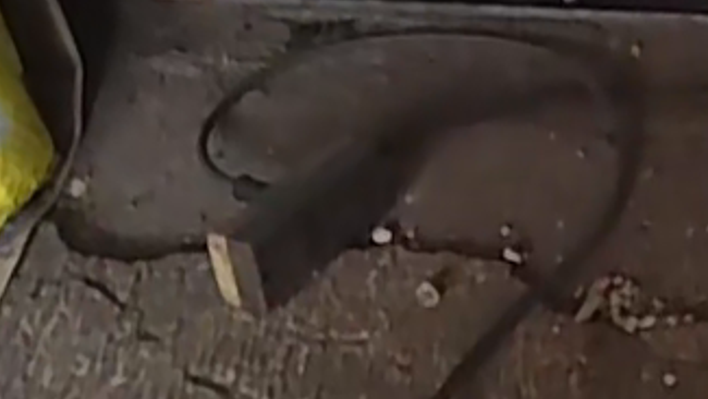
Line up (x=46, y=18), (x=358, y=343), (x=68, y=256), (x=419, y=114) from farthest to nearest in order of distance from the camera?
(x=46, y=18) > (x=419, y=114) > (x=68, y=256) > (x=358, y=343)

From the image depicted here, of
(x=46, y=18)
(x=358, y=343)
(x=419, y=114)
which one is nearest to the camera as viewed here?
(x=358, y=343)

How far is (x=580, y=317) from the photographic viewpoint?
789 millimetres

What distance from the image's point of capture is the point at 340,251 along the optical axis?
0.872 m

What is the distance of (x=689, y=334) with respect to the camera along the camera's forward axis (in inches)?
30.06

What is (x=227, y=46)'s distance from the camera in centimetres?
112.3

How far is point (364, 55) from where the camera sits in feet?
3.543

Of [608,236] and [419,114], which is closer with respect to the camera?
[608,236]

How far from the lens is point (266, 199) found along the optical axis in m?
0.904

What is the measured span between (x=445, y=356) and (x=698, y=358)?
0.156 meters

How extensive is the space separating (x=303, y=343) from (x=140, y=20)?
19.11 inches

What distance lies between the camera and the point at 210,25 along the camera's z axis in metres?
1.169

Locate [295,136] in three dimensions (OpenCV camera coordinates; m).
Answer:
(-0.047, -0.051, 0.981)

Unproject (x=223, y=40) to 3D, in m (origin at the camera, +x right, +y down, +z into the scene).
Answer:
(-0.121, -0.148, 1.137)

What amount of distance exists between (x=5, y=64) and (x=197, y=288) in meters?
0.277

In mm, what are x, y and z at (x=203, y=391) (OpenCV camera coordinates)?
(-94, 120, 779)

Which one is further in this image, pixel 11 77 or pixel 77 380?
pixel 11 77

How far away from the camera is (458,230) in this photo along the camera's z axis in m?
0.878

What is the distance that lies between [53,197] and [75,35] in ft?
0.608

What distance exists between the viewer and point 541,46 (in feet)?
3.393

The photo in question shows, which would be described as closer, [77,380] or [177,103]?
[77,380]

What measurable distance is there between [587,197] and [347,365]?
229 millimetres

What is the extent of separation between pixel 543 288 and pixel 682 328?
3.72 inches
